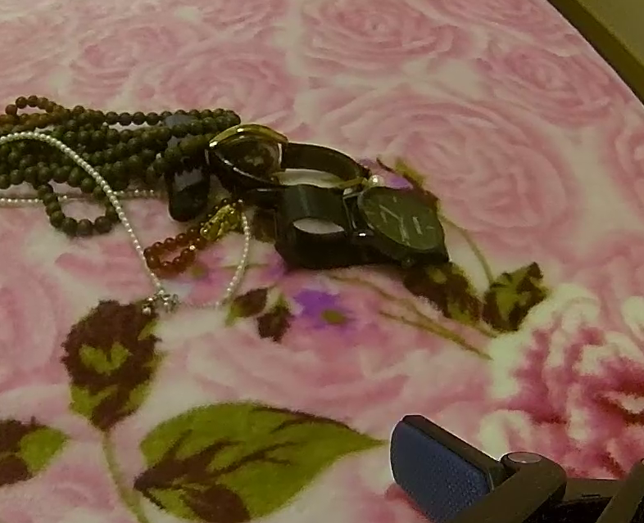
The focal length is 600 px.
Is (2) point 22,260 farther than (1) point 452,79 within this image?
No

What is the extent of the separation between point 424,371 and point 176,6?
0.381 metres

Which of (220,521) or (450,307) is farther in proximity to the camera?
(450,307)

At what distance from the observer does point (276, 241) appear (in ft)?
0.900

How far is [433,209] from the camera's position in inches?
11.42

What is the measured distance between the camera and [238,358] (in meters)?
0.229

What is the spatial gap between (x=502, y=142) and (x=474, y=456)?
25.9 cm

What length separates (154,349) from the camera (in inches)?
9.05

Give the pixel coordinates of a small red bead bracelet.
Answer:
(173, 250)

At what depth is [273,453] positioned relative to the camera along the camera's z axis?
7.91 inches

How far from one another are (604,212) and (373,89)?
0.513ft

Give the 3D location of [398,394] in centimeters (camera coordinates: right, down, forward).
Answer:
(2.9, 4.8, 22.1)

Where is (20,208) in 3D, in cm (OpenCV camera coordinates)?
(-15.4, -2.8, 28.5)

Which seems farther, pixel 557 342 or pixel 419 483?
pixel 557 342

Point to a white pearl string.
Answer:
[91, 173]

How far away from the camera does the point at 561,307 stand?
252 mm

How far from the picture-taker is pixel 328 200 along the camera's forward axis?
26.5 cm

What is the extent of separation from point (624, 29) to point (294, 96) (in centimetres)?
165.2

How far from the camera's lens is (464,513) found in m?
0.076
